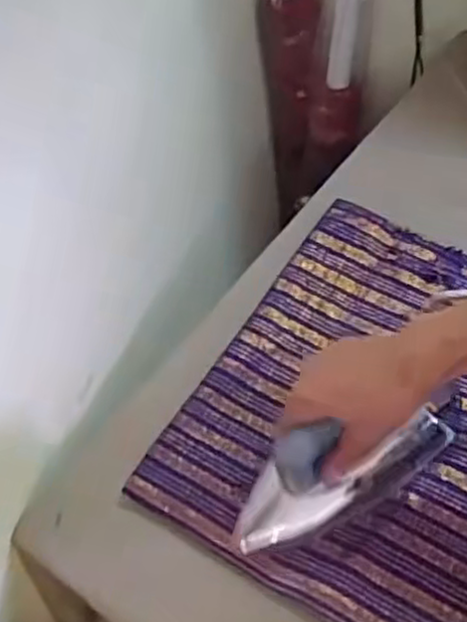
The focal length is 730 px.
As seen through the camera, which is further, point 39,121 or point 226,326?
point 39,121

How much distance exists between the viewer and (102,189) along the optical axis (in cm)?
96.5

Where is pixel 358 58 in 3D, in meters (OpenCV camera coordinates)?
(0.172, -0.346, 0.971)

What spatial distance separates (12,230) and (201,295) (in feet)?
0.876

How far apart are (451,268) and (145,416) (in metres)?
0.336

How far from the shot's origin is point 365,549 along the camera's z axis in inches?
23.00

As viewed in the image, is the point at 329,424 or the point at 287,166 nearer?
the point at 329,424

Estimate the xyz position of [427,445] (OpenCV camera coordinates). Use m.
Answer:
(0.170, 0.117, 0.624)

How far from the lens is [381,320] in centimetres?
70.5

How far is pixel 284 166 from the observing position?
42.37 inches

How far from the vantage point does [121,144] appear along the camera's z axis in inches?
36.47

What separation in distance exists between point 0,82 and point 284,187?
1.382 feet

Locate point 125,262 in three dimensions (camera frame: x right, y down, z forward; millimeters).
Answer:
(-145, -69, 1029)

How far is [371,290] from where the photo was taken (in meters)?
0.721

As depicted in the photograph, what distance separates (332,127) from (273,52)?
136mm

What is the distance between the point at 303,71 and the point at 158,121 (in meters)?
0.234

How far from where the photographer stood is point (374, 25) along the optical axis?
3.054 feet

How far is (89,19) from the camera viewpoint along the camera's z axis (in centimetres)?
79.0

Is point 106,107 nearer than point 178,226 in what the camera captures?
Yes

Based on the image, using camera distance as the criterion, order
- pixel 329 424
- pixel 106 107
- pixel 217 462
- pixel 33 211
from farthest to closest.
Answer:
pixel 33 211
pixel 106 107
pixel 217 462
pixel 329 424

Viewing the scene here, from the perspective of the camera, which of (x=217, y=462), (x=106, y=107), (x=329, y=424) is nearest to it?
(x=329, y=424)

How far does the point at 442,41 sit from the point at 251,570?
69.3 centimetres

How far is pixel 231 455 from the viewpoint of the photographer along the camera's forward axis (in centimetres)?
65.8
